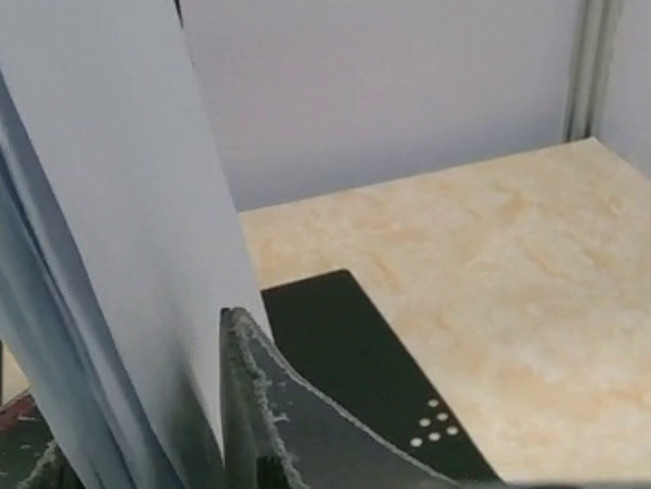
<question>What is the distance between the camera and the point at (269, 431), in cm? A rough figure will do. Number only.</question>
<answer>9</answer>
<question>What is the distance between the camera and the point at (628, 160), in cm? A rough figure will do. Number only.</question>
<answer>96</answer>
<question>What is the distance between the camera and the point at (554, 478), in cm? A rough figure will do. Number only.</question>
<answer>60</answer>
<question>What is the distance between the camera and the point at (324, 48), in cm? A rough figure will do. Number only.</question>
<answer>86</answer>
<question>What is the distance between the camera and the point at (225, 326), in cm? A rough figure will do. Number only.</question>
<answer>13</answer>
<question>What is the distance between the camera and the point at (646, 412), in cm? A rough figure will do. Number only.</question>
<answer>65</answer>
